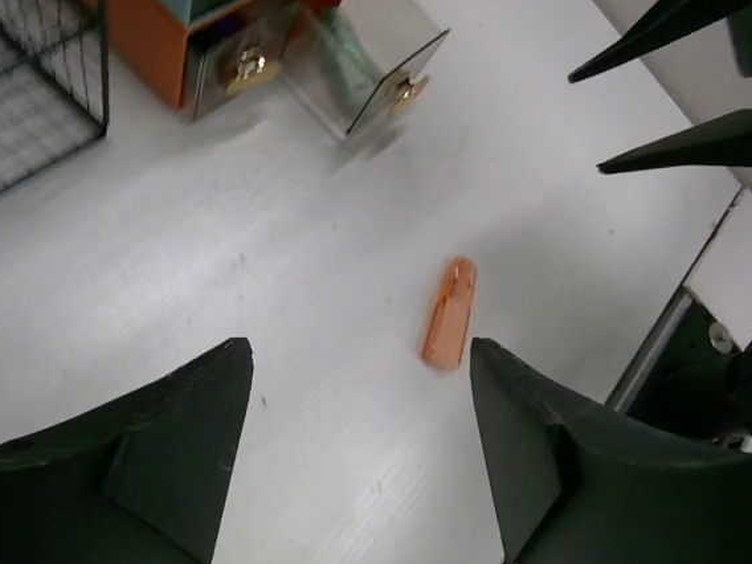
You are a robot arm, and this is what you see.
### Is the orange case @ (450, 317)'s width bigger than 4.9 centimeters? Write 1 for yes and 0 for no.
0

### Estimate the distance between the camera and the orange case @ (450, 317). Measure in cm. Round it.
36 centimeters.

